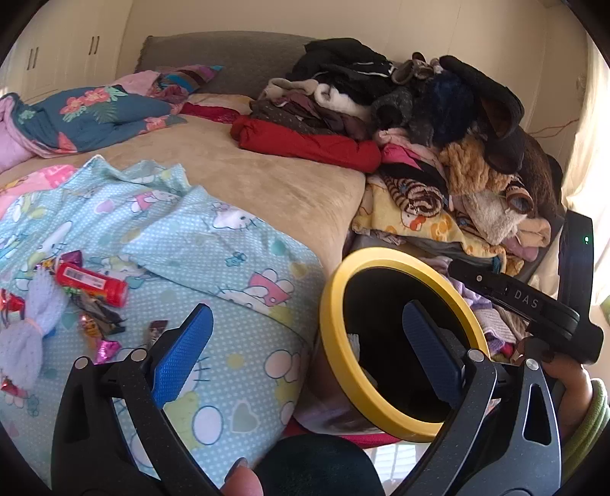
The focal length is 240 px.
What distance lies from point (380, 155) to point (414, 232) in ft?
1.017

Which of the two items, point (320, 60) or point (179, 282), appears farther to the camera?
point (320, 60)

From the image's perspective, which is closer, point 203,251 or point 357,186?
point 203,251

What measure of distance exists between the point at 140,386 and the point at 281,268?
0.255 metres

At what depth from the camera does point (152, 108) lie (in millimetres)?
699

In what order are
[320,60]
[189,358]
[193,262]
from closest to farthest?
[189,358], [193,262], [320,60]

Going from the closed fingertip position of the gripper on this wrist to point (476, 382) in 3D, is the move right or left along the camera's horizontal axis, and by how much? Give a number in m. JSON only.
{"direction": "right", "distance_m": 0.056}

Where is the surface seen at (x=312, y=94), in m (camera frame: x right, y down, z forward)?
(0.028, -0.569, 0.772)

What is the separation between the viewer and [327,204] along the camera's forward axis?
51.2 centimetres

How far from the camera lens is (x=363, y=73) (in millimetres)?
738

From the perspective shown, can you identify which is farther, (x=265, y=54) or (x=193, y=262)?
(x=265, y=54)

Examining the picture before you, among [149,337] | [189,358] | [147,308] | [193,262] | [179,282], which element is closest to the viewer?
[189,358]

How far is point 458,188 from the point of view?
2.139ft

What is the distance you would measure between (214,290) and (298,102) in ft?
2.486

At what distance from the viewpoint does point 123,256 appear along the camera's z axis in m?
0.230

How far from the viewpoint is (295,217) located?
1.407 feet

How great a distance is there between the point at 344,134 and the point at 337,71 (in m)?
0.281

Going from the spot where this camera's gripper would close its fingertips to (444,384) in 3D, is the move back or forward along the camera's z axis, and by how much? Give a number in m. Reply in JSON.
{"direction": "back", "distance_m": 0.066}

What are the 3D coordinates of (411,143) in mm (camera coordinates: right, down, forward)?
(370, -345, 701)

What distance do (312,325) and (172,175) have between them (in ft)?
1.174

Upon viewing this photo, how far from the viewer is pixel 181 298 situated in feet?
0.736

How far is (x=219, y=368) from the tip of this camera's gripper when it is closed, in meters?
0.121

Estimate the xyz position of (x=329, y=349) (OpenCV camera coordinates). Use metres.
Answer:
(0.021, 0.092, 0.188)

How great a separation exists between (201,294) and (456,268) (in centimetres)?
26.3

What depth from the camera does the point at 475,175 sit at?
1.966 feet

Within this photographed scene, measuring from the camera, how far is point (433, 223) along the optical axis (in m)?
0.751

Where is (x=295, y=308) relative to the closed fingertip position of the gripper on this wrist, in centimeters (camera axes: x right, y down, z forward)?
(-1.0, 4.1, 13.6)
